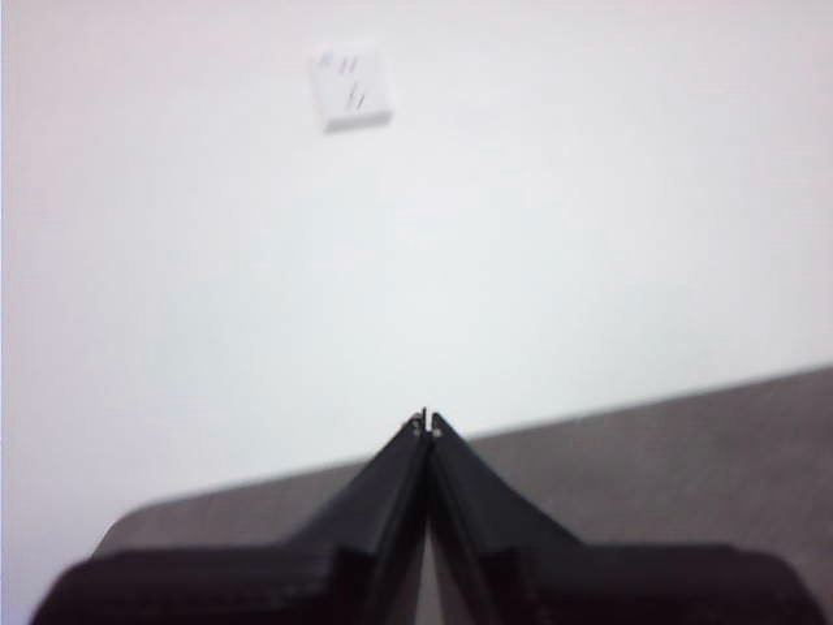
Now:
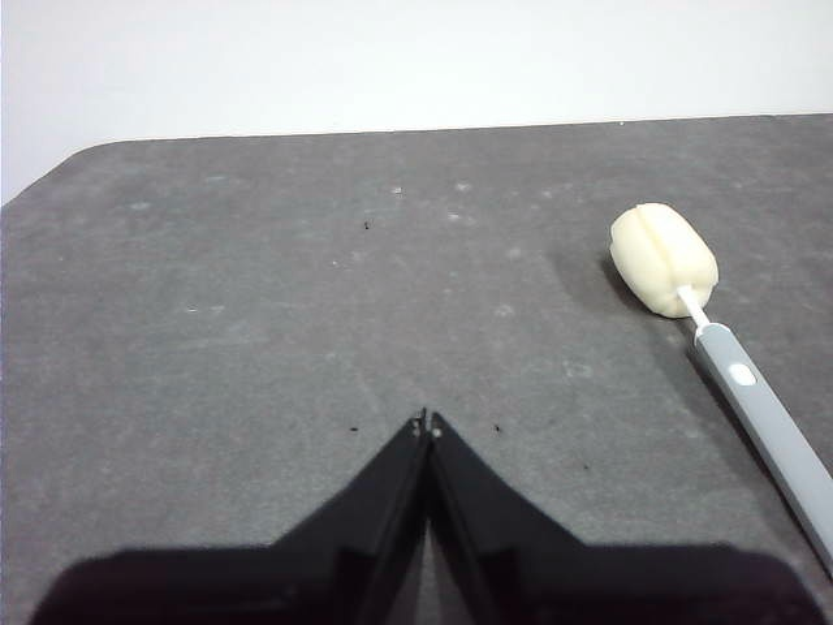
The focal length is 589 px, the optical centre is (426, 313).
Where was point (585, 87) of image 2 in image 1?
[529, 404]
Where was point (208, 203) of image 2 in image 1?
hidden
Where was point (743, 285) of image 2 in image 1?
out of view
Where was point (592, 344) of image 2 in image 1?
out of view
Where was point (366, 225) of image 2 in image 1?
hidden
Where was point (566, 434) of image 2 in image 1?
out of view
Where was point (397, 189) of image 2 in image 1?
hidden
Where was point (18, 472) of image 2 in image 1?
out of view
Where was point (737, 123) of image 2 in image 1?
[661, 412]
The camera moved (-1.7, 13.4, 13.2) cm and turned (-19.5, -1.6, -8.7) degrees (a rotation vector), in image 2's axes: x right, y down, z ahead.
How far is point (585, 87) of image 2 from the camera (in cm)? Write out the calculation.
In image 1: (529, 404)
Lens distortion: small
With the camera's turn undone = (529, 404) rotated by (19.5, 1.6, 8.7) degrees = (547, 218)
Shift in y = 218 - 87 = 131 px
Pixels from centre = 218 - 313 = -95 px
Depth = (focal length · move down - pixels from centre · move ahead) / shift = (589 · 13.4 - (-95) · 13.2) / 131 = (7892.6 - (-1254)) / 131 = 9146.6 / 131 = 69.8 cm
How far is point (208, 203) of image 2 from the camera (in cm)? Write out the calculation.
In image 1: hidden, so can't triangulate
Estimated depth ≈ 53.8 cm
